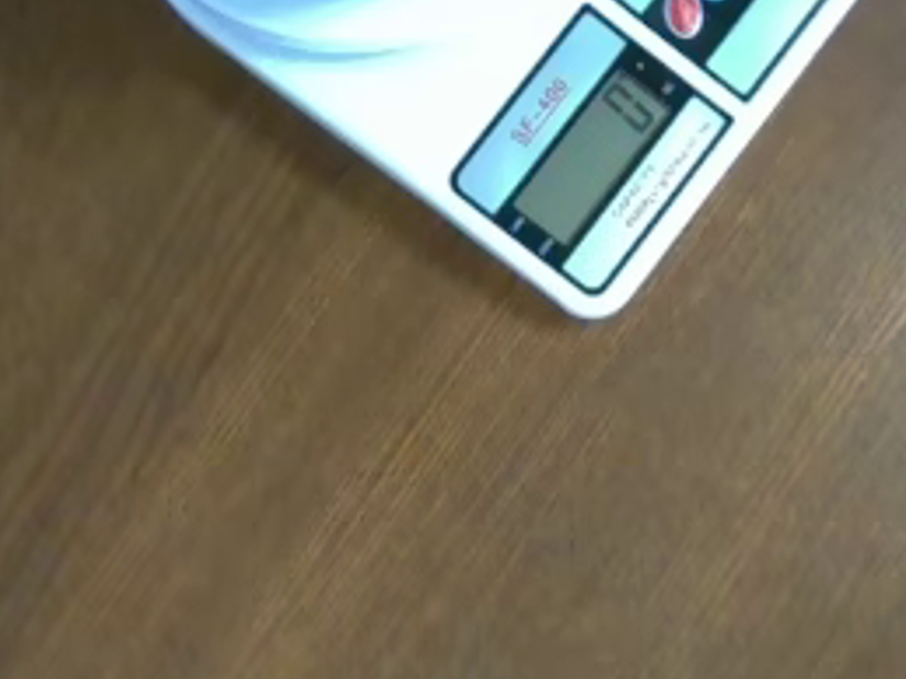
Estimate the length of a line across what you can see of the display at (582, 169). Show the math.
Physical size ~ 5.1 cm
Edge pixels: (540, 225), (645, 89)
Size in pixels = sqrt((645 - 540)**2 + (225 - 89)**2) = 172 px
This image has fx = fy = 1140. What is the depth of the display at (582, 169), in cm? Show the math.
Depth = focal length * physical size / size in pixels = 1140 * 5.1 / 172 = 33.8 cm
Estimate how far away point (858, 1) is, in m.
0.352
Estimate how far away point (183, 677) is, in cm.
33.7
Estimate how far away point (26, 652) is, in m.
0.339
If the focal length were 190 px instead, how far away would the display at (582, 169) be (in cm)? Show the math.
Depth = focal length * physical size / size in pixels = 190 * 5.1 / 172 = 5.6 cm
